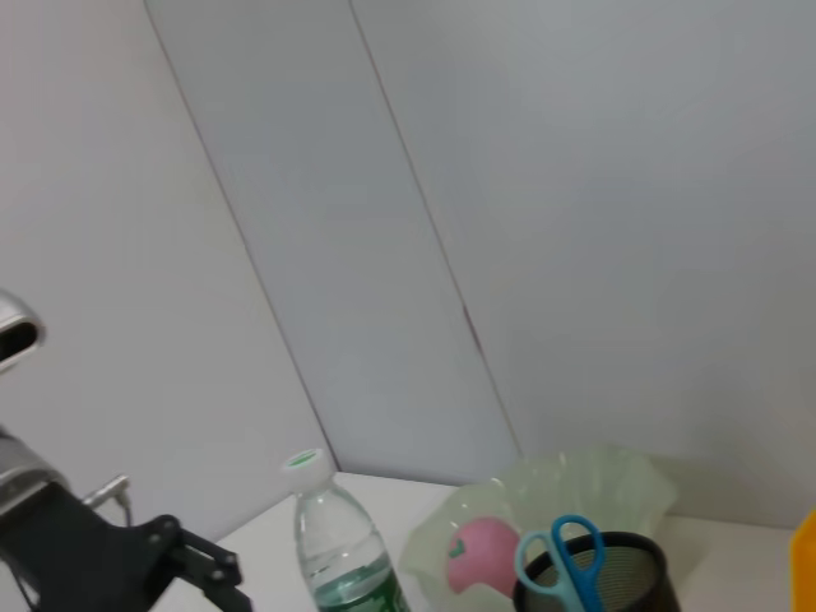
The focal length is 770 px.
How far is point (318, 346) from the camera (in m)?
0.99
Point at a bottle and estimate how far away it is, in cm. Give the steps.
Position in the image: (339, 551)
Edge pixels: (297, 554), (374, 524)
Size in the image = sqrt((374 - 297)^2 + (554 - 524)^2) = 83 px
Physical size ≈ 5.6 cm
Distance = focal length * physical size / size in the image = 770 * 5.6 / 83 = 52.0 cm
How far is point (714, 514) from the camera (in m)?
0.61
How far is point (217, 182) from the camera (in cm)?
100.9
